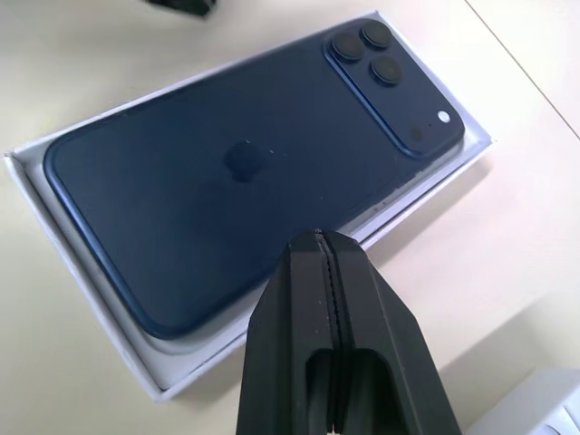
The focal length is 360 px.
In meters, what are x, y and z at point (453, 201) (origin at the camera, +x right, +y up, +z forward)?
(0.081, 0.007, 0.172)

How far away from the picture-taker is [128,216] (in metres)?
0.108

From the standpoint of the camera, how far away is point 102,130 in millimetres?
117

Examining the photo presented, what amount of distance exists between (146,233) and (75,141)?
0.039 meters

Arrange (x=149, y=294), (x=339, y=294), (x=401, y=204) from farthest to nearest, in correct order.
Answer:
(x=401, y=204) → (x=149, y=294) → (x=339, y=294)

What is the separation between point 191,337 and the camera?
106 millimetres

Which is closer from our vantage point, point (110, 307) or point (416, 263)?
point (110, 307)

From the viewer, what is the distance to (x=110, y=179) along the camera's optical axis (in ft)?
0.364

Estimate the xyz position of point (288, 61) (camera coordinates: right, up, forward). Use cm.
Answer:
(0.1, 6.5, 15.0)

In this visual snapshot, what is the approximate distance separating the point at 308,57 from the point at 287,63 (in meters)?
0.011

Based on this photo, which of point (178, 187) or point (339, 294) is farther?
point (178, 187)

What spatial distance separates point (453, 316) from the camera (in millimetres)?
152

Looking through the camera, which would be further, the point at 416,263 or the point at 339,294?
the point at 416,263

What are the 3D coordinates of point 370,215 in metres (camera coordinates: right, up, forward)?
(0.032, 0.001, 0.137)

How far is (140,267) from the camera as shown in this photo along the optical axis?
0.341 ft

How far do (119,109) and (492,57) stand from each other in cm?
22.2

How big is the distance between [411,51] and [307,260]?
0.148 metres

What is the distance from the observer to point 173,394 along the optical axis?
0.332 ft

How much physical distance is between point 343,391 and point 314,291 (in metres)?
0.018

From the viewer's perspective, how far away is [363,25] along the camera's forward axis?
16.7 cm

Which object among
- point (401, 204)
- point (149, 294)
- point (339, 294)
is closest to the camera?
point (339, 294)

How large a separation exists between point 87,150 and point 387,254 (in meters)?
0.120

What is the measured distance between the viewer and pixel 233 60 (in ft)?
0.517
